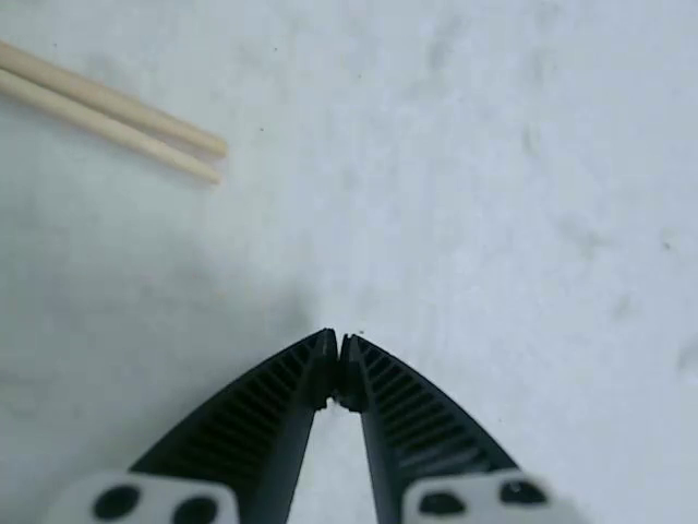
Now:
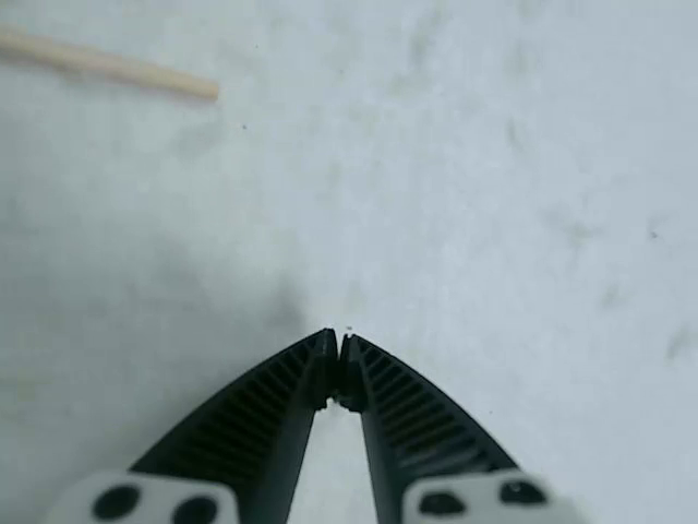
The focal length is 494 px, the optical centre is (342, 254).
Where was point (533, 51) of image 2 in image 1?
[551, 59]
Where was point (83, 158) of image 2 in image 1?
[100, 157]
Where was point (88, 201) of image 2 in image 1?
[105, 200]
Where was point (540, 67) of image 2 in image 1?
[557, 75]
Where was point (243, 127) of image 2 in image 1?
[259, 129]
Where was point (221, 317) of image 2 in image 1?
[232, 317]
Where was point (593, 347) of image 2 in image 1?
[599, 358]
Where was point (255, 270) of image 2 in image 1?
[267, 272]
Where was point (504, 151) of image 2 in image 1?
[518, 159]
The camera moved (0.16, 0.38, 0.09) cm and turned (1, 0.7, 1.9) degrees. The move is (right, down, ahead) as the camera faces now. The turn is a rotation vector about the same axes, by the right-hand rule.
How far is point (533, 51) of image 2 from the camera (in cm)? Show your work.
In image 1: (551, 59)
Lens distortion: small
With the camera's turn undone = (551, 59) rotated by (-1, -0.7, -1.9) degrees = (536, 63)
Parallax in y = 63 - 51 = 12 px
Pixels from centre = 63 - 254 = -191 px
Depth = (focal length × move down - pixels from centre × move ahead) / parallax = (494 × 0.38 - (-191) × 0.09) / 12 = (187.72 - (-17.19)) / 12 = 204.91 / 12 = 17.1 cm
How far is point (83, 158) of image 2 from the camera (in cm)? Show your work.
In image 1: (100, 157)
Lens distortion: small
With the camera's turn undone = (100, 157) rotated by (-1, -0.7, -1.9) degrees = (90, 174)
Parallax in y = 174 - 158 = 16 px
Pixels from centre = 174 - 254 = -80 px
Depth = (focal length × move down - pixels from centre × move ahead) / parallax = (494 × 0.38 - (-80) × 0.09) / 16 = (187.72 - (-7.2)) / 16 = 194.92 / 16 = 12.2 cm
